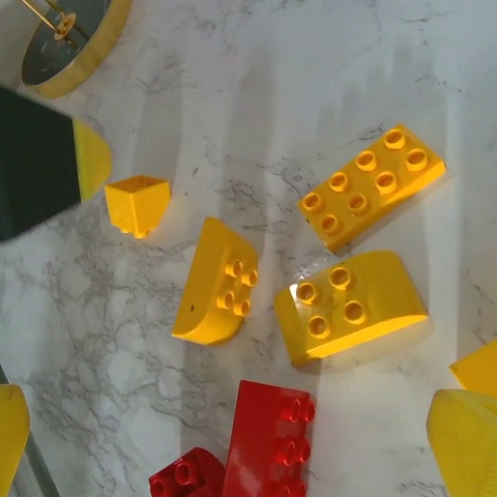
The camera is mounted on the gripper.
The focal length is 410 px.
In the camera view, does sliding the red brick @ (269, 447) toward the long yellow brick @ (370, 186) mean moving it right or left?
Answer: right
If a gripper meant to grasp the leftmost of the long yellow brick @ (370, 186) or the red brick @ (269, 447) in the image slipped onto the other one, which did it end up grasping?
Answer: the long yellow brick
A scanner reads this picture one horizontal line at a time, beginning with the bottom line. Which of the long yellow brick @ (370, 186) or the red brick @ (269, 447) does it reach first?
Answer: the red brick
